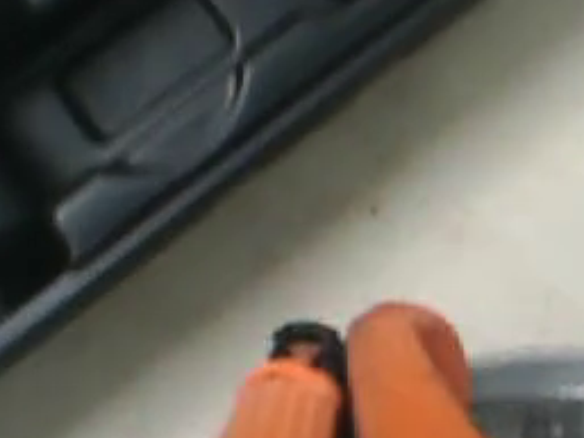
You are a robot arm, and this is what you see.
Q1. Out of the spot at 346,418 and the spot at 180,19, which one is the farther away? Return JSON.
A1. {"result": "spot at 180,19"}

Q2. Out of the spot at 564,357 and the spot at 212,300, which one is the farther away? Return JSON.
A2. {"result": "spot at 212,300"}

Q3. distance camera the spot at 105,343
In centimetres, please. Return JSON.
A3. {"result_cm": 23.4}

Q4. What's the as-the-crow-flies distance from the spot at 110,164 to the spot at 346,418 in centimetres? Return JSON.
A4. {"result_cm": 13.3}

Q5. Say how far the spot at 564,357 is from the spot at 180,19. In centimetres, please. Return JSON.
A5. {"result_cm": 10.7}

Q6. From the camera, how far is the spot at 110,164 in centimetres? Return JSON.
A6. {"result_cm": 22.2}

